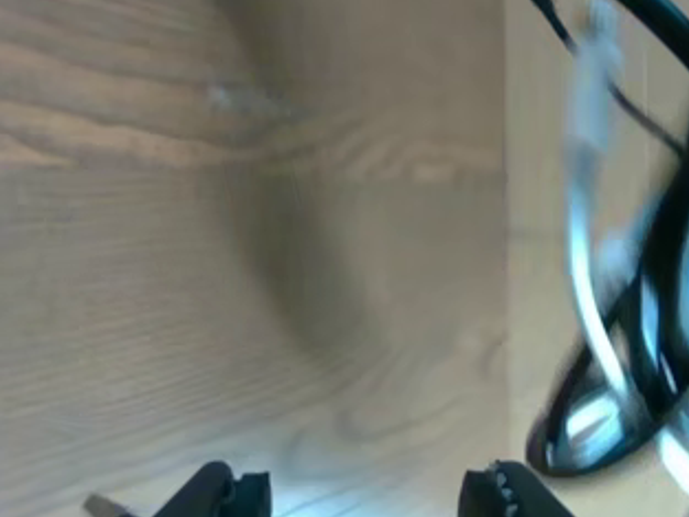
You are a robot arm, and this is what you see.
The real-world distance between the surface at (252, 185) and the surface at (175, 53) is approximately 98 mm.
Depth comparison of the surface at (267, 434) and the surface at (175, 53): the farther is the surface at (267, 434).
The surface at (177, 289) sits 405 mm from the camera.
Behind the surface at (177, 144), at a greater camera distance, sits the surface at (463, 117), by 372 mm.
